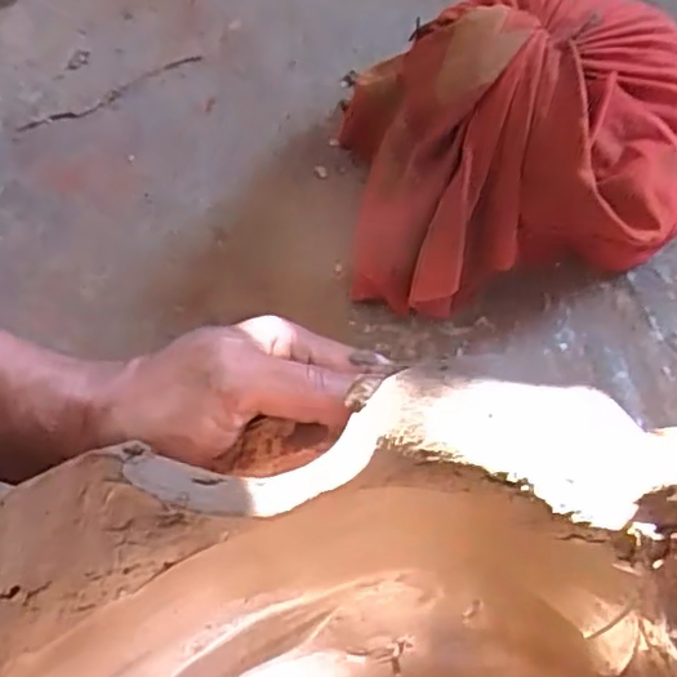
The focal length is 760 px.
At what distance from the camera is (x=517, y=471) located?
10.20 inches

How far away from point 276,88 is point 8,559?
1.218ft

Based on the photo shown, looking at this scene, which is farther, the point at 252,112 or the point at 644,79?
the point at 252,112

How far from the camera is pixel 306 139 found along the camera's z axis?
508mm

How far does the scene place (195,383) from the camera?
0.266 m

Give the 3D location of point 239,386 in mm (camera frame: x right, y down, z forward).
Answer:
(-35, 17, 268)

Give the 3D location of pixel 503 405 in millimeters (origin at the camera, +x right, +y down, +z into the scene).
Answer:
(58, 24, 266)

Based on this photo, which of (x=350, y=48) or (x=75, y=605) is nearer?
(x=75, y=605)

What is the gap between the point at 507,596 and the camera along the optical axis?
1.038 ft

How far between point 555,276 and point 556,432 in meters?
0.212

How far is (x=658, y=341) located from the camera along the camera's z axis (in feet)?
1.442

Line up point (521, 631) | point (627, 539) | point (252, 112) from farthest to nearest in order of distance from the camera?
1. point (252, 112)
2. point (521, 631)
3. point (627, 539)

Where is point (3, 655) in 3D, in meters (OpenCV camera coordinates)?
(-0.117, 0.110, 0.270)

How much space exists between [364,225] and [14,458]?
0.792ft

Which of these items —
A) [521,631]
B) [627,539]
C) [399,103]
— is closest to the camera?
[627,539]

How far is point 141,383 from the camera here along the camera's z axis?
0.895ft

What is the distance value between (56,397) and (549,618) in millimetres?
211

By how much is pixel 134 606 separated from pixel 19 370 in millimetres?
98

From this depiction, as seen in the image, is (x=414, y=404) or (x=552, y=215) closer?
(x=414, y=404)

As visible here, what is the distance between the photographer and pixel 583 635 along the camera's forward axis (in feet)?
0.987

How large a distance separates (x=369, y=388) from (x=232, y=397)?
4.8cm

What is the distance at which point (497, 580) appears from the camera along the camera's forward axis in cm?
31.4

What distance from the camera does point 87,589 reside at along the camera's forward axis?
0.885 feet
